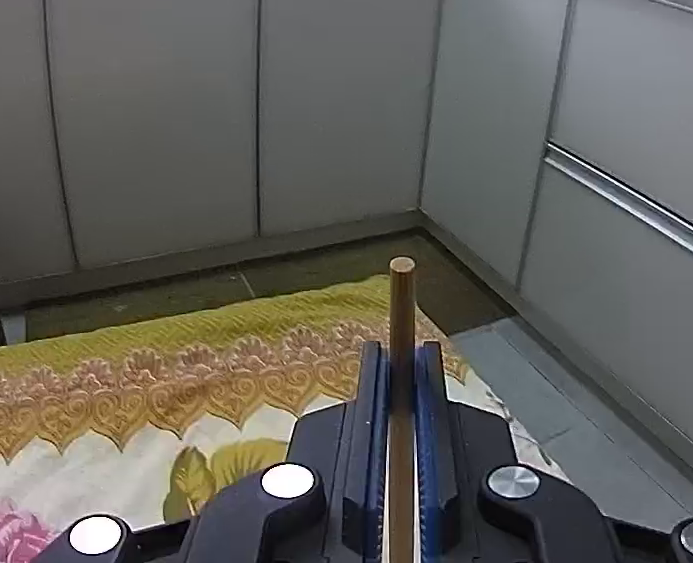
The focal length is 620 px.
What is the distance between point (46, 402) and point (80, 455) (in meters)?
0.082

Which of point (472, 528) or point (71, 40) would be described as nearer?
point (472, 528)

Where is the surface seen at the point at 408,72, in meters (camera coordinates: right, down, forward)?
(0.131, -0.451, 1.280)

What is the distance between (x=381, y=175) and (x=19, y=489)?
3.558 feet

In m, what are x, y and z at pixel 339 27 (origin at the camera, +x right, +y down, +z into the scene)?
(-0.020, -0.503, 1.157)

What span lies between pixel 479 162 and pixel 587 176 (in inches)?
12.15

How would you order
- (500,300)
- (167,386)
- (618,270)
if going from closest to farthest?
1. (167,386)
2. (618,270)
3. (500,300)

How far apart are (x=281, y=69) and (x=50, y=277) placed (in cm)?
63.9

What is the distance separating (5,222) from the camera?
42.34 inches

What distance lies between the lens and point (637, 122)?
838 mm

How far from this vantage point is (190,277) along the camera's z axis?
134.3 cm

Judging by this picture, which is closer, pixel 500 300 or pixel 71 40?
pixel 71 40

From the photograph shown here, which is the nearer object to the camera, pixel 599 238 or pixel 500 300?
pixel 599 238

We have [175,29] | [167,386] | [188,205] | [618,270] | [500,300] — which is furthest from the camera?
[500,300]

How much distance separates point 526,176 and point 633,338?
0.365 metres

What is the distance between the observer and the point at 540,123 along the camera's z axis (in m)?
1.035

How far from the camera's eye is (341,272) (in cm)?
140.7

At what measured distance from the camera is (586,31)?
88.0 cm

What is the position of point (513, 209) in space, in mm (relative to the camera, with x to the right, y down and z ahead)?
(326, -139, 1172)

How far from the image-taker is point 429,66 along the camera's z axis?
129.3cm

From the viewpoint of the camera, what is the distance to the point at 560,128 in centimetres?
99.3

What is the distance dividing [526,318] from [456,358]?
0.628 metres

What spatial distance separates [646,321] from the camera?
2.985 ft
